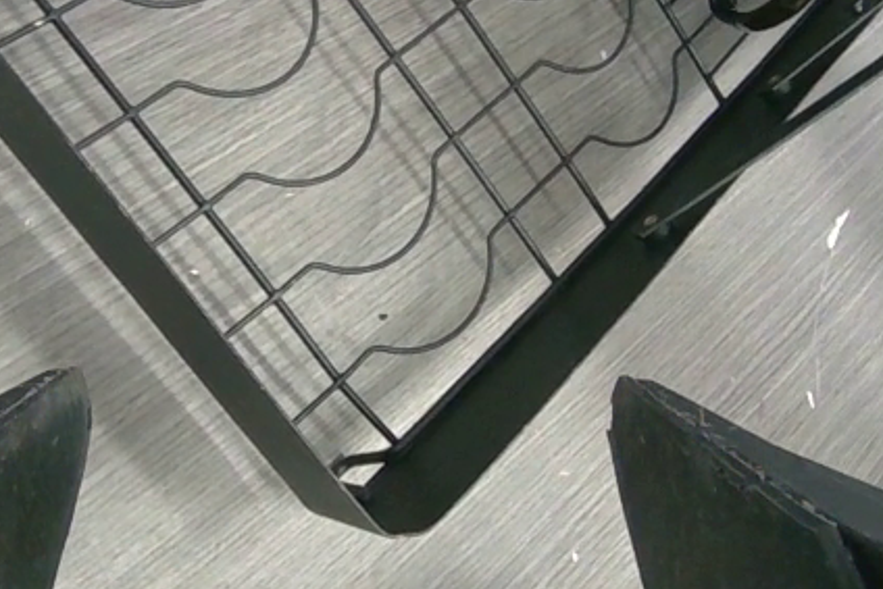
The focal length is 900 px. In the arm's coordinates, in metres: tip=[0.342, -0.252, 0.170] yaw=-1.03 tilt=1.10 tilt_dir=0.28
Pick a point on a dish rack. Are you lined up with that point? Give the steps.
Dish rack: pixel (305, 5)
Going straight down, the gripper lands at: (137, 408)
Offset right in the picture ~ 0.044 m
Offset up in the picture ~ 0.134 m
Picture right, in the arm's axes = (cos(yaw), sin(yaw)) = (cos(-1.03), sin(-1.03)) = (0.515, -0.857)
Picture up, in the arm's axes = (-sin(yaw), cos(yaw)) = (0.857, 0.515)
Move = offset right * picture right + offset up * picture up = 0.044 * (0.515, -0.857) + 0.134 * (0.857, 0.515) = (0.137, 0.031) m
Target = tip + move = (0.342, -0.252) + (0.137, 0.031) = (0.479, -0.221) m
Distance to move = sqrt(0.137**2 + 0.031**2) = 0.140 m
Lined up (within 0.02 m)? 0.140 >= 0.02, so no
